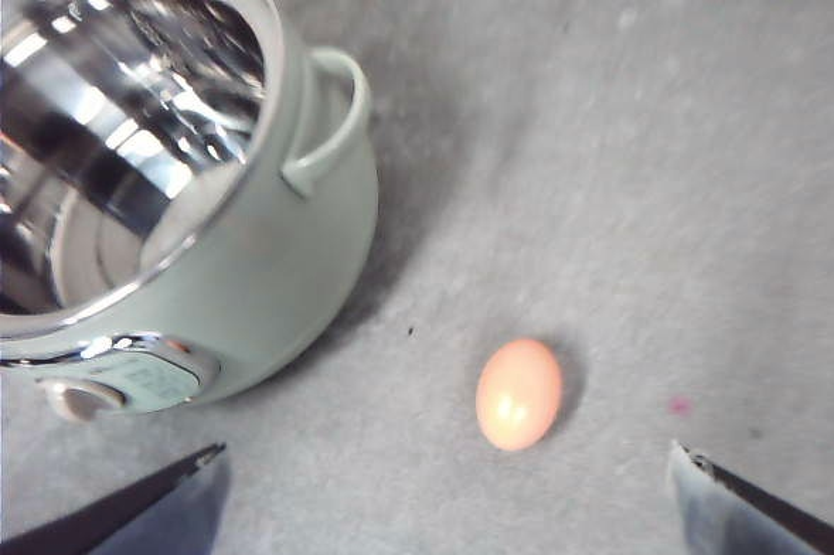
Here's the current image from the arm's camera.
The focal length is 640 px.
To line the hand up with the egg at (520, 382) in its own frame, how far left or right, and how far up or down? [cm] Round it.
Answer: 3 cm right / 6 cm down.
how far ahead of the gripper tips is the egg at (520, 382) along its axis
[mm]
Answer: 174 mm forward.
